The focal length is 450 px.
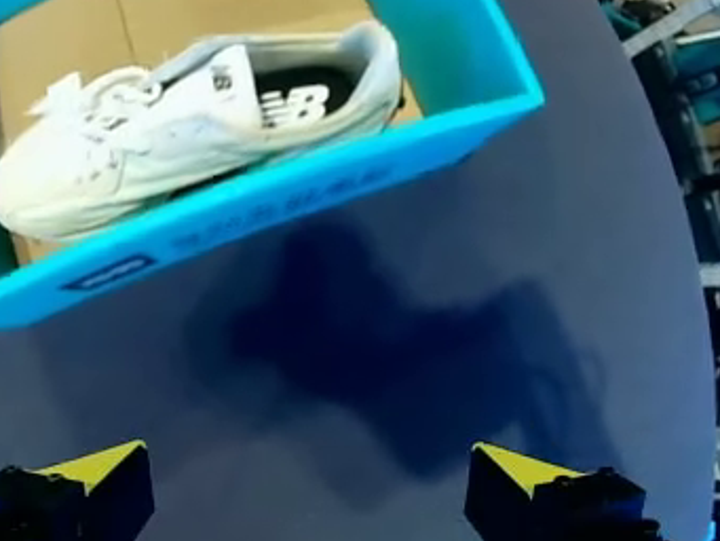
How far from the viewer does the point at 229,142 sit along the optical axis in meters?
0.219

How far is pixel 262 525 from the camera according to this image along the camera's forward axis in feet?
1.031

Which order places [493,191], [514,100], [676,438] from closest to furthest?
[514,100], [493,191], [676,438]

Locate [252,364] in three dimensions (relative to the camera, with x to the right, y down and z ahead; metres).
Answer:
(-0.080, 0.070, 0.320)

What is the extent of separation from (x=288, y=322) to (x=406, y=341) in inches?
3.71

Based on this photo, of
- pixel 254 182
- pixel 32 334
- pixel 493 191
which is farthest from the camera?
pixel 493 191

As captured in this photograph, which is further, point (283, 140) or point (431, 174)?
point (431, 174)

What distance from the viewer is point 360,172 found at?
0.244m

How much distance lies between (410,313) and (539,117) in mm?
231

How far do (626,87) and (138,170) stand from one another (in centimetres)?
51.1

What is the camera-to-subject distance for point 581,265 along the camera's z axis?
39.1 cm

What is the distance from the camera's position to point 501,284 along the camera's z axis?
0.369 metres

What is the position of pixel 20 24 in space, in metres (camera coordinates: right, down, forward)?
(-0.306, -0.238, 0.276)

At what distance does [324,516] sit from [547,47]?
50.1 centimetres

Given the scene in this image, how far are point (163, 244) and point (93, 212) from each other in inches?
2.54

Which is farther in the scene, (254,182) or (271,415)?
(271,415)

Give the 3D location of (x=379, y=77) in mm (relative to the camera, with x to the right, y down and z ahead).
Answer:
(12, -105, 227)

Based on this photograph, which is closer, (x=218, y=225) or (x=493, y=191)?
(x=218, y=225)

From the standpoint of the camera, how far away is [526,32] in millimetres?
397

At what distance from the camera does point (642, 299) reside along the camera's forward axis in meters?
0.411

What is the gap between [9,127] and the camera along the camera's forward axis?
275mm

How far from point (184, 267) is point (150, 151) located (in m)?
0.120

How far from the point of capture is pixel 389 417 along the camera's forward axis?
342 mm
